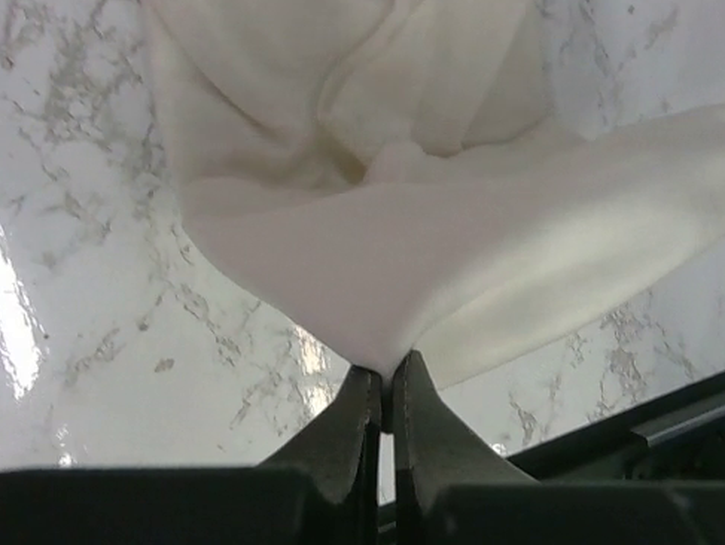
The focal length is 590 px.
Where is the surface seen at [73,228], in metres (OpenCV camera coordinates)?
(-0.141, -0.021, 0.293)

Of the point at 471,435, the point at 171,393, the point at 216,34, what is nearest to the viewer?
the point at 471,435

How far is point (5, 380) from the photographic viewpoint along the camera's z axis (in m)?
0.295

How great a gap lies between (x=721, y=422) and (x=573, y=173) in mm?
448

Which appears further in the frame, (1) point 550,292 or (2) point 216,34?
(2) point 216,34

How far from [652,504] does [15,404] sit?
1.091 ft

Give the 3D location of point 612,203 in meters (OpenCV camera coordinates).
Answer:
(0.081, -0.022, 0.185)

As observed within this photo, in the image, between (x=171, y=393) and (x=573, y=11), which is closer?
(x=171, y=393)

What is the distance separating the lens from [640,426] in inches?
19.20

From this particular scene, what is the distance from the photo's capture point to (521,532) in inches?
1.24

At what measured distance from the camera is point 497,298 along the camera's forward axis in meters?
0.167

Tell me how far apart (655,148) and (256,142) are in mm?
192

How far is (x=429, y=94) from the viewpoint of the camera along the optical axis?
348 millimetres

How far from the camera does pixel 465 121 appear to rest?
360mm

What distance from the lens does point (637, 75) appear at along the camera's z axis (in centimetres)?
40.7

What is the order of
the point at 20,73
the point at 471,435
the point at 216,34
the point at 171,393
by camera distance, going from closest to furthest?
the point at 471,435, the point at 20,73, the point at 216,34, the point at 171,393

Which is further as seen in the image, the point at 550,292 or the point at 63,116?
the point at 63,116

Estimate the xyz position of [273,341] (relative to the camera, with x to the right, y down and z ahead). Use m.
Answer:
(-0.052, 0.041, 0.344)

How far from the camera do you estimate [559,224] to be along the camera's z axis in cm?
17.4

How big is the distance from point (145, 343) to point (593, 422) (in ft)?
1.138

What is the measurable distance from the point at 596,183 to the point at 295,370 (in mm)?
218

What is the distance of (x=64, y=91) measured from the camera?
28.1 centimetres

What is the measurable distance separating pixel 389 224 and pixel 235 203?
14.1 centimetres
